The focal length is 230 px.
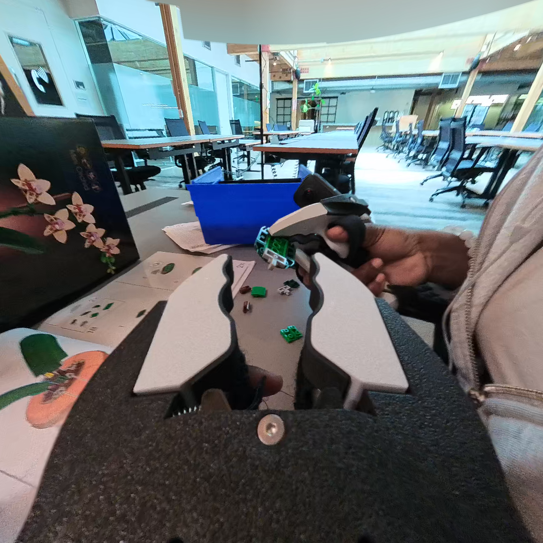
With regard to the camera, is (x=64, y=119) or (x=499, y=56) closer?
(x=64, y=119)

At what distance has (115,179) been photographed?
2.423m

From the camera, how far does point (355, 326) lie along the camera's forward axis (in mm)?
79

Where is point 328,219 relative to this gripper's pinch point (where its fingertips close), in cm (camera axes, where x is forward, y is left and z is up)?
(5.0, -4.8, 3.6)

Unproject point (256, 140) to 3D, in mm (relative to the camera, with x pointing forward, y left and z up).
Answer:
(4315, 292, 2478)

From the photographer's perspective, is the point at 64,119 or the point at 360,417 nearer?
the point at 360,417

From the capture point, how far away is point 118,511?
4.0cm

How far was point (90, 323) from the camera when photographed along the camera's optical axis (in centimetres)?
24.0

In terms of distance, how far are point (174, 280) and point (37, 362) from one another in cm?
15.5

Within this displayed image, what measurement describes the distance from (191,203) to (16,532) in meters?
0.597

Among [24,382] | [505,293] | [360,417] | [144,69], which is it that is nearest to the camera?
[360,417]

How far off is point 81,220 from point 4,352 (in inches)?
5.97

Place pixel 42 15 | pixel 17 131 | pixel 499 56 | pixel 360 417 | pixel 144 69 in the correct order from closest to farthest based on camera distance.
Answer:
pixel 360 417 < pixel 17 131 < pixel 42 15 < pixel 144 69 < pixel 499 56

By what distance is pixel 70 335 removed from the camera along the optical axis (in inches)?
8.96

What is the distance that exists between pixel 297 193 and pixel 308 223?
132mm

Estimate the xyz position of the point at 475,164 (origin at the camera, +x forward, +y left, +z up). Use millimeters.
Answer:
(2917, -2613, 1367)

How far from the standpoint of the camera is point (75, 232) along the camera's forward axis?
26.8 cm

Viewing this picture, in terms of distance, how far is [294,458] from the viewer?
0.045 metres

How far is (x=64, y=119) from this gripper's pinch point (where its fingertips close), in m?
0.286

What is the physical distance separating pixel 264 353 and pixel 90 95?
238.24 inches

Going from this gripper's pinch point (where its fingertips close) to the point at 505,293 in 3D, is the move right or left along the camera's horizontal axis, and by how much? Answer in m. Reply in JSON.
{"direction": "right", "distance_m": 0.157}

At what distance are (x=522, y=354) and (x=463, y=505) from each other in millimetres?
148

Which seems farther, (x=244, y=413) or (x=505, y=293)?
(x=505, y=293)

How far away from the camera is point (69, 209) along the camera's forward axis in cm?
25.7

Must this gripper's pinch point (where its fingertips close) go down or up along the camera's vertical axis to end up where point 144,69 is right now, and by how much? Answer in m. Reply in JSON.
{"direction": "up", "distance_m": 3.825}

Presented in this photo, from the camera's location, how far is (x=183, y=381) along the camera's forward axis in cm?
6.3

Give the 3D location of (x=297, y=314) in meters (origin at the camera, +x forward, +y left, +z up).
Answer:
(0.260, -0.030, -0.050)
